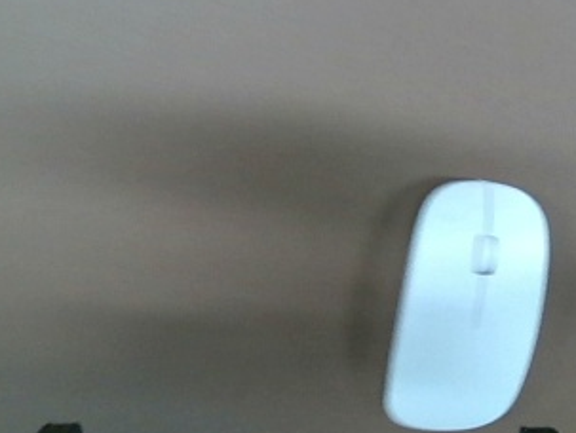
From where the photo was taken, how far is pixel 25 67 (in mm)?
275

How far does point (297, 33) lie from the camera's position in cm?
27.9

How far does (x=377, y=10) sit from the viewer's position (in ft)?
0.915

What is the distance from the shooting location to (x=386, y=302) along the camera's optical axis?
0.318 meters

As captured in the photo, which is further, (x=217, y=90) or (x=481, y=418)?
(x=481, y=418)

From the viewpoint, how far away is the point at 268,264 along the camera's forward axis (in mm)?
308

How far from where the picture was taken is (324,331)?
0.319 m

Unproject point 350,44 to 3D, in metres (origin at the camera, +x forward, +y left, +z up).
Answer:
(0.282, -0.025, 0.067)

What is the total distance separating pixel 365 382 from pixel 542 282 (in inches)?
3.51

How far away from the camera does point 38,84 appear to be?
0.277 metres

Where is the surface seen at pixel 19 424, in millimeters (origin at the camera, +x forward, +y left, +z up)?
(319, 110, -85)

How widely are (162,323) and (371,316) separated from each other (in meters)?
0.088

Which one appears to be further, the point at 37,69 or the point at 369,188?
the point at 369,188

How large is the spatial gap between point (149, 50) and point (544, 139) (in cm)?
16.4

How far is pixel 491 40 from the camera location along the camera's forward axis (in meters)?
0.286

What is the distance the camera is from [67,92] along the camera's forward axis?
27.9 centimetres

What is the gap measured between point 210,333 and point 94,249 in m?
0.059

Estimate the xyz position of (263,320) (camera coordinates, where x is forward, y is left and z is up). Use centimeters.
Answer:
(31.5, 1.0, -4.3)

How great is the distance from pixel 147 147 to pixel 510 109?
0.147m

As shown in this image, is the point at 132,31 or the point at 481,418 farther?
the point at 481,418

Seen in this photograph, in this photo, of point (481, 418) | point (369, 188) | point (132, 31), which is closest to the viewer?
point (132, 31)

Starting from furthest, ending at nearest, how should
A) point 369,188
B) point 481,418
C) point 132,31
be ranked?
point 481,418 > point 369,188 > point 132,31

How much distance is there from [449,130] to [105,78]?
0.136 m
